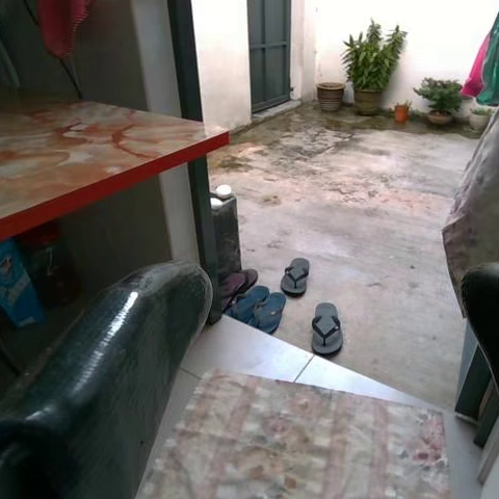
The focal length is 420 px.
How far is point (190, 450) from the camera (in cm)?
96.6
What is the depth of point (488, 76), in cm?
96.6
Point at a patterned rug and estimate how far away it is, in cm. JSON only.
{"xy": [254, 437], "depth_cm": 99.0}
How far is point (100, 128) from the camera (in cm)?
63.2
